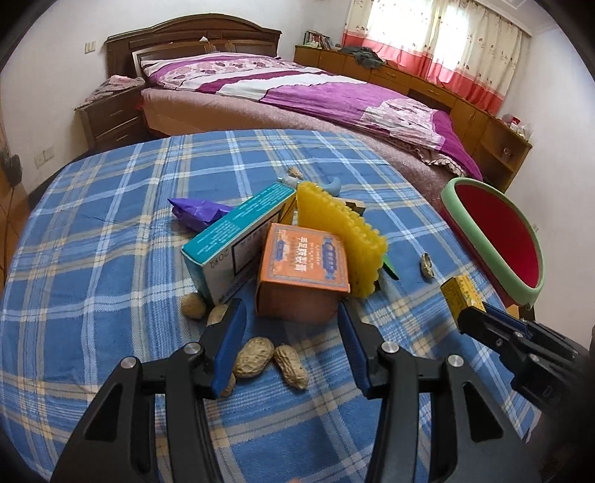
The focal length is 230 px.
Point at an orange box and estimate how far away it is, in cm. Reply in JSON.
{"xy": [302, 277], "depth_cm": 11.9}
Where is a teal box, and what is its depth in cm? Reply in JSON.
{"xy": [222, 257], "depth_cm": 12.0}
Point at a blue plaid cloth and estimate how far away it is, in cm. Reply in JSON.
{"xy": [121, 305], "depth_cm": 12.8}
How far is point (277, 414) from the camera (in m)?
0.106
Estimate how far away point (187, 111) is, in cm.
93.5
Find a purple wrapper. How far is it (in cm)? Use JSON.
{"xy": [197, 213], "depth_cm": 17.2}
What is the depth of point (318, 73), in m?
1.651
